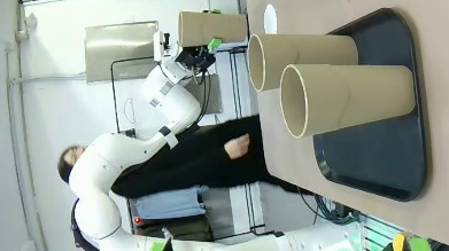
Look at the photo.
Judging by eye, the cup at pixel <325, 99> is 45.1 cm from the camera.
The longest visible dimension of the cup at pixel <325, 99> is 17.0 cm.
To fit around the cup at pixel <325, 99>, the fingers should spread 7.1 cm.
